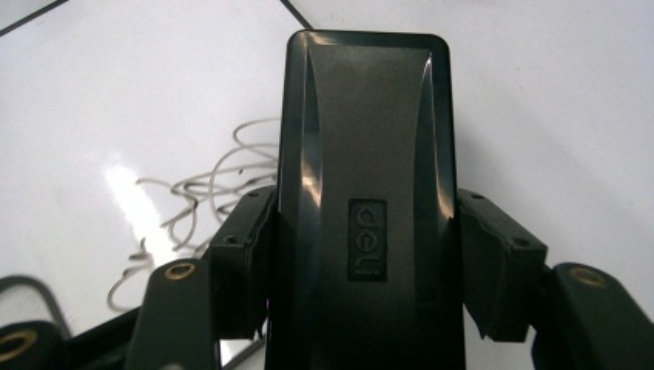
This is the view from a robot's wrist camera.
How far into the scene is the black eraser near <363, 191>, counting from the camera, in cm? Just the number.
7.6
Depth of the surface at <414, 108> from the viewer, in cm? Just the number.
7.9
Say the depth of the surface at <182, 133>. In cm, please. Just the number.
15.4
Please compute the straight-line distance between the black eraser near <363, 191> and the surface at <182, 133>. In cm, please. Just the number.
11.1
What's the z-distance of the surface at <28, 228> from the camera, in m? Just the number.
0.144
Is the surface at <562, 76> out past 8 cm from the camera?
Yep
